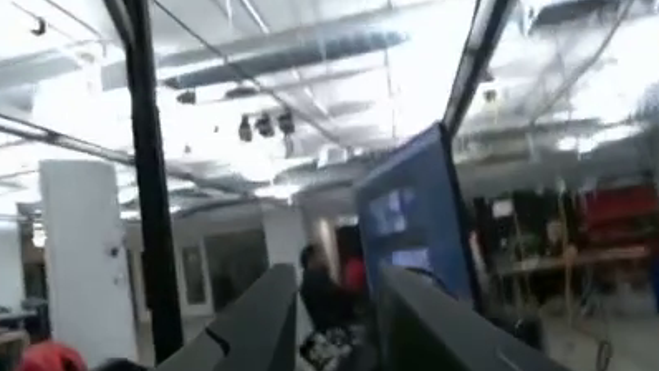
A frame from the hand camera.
Which one is less deep in the scene, the spot at pixel [596, 337] or the spot at pixel [654, 43]? Reply in plain English. -> Between the spot at pixel [596, 337] and the spot at pixel [654, 43], the one closer to the camera is the spot at pixel [654, 43].
distance from camera to the spot at pixel [411, 206]? Reply in plain English. -> The distance from the camera to the spot at pixel [411, 206] is 1.31 metres.
Please tell me whether the spot at pixel [522, 58] or the spot at pixel [237, 216] is farther from the camera. Reply in plain English. -> Between the spot at pixel [522, 58] and the spot at pixel [237, 216], the greater distance from the camera belongs to the spot at pixel [237, 216].
